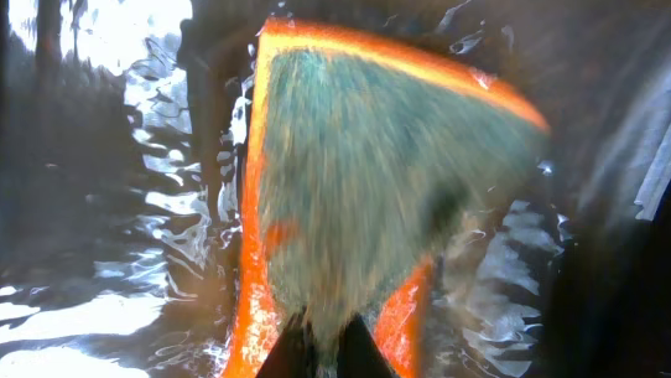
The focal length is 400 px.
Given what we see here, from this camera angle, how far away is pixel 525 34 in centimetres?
10.9

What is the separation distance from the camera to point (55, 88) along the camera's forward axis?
0.096 meters

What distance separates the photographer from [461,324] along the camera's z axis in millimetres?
119

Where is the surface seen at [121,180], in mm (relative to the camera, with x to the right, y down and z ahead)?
(-55, -2, 102)

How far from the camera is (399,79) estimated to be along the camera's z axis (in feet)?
0.329

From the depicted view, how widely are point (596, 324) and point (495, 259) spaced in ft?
0.136

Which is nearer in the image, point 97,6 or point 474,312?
point 97,6

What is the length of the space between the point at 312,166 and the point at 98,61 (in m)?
0.058

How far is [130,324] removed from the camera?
0.357ft

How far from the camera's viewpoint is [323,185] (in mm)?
97

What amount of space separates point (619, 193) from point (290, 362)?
10.7 centimetres

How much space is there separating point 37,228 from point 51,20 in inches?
2.03

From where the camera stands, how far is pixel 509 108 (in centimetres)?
11.0

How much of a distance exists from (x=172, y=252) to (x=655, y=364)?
0.450 feet

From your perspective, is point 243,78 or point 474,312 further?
point 474,312

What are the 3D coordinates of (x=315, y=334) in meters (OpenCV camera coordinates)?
(-0.004, 0.031, 0.085)

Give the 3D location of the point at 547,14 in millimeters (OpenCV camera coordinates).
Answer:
(57, -47, 108)

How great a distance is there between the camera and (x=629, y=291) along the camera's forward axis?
0.394ft

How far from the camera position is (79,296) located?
106mm

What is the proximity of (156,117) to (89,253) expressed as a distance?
0.040m

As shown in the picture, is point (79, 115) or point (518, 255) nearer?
point (79, 115)
